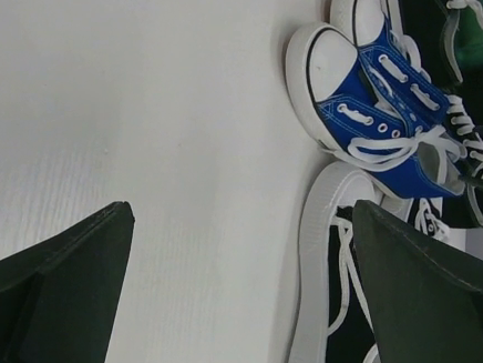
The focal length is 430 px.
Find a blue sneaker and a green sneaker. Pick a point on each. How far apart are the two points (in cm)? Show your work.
Blue sneaker: pixel (347, 104), depth ≈ 41.0 cm
Green sneaker: pixel (480, 47), depth ≈ 60.7 cm
Offset across the image ≈ 26.2 cm
Depth offset = 60.7 - 41.0 = 19.7 cm
Total distance = sqrt(offset across the image^2 + depth offset^2) = sqrt(26.2^2 + 19.7^2) = 32.8 cm
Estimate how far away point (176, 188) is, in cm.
32.0
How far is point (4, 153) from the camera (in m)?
0.239
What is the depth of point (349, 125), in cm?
41.5
